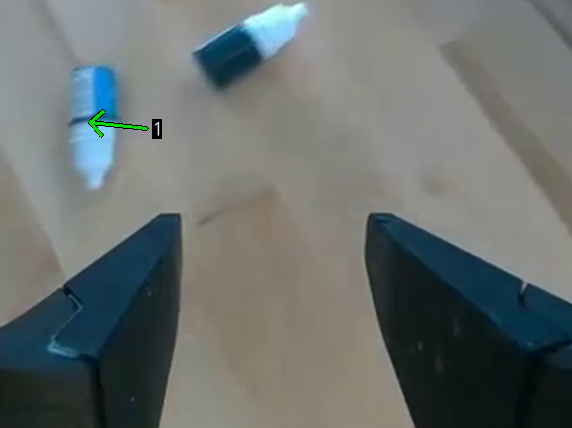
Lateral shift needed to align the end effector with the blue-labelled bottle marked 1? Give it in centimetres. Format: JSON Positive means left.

{"left_cm": 6.7}

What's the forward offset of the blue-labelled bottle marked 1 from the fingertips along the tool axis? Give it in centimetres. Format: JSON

{"answer_cm": 11.6}

